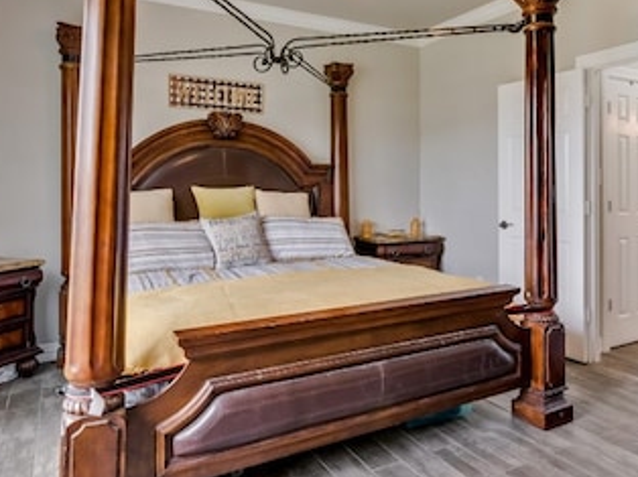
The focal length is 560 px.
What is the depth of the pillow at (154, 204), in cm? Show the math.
Opposite edges: (128, 205), (174, 205)
Real span ≈ 31.5 cm
Span in the image = 174 - 128 = 46 px
Depth = focal length · real span / span in the image = 560 · 31.5 / 46 = 383.5 cm
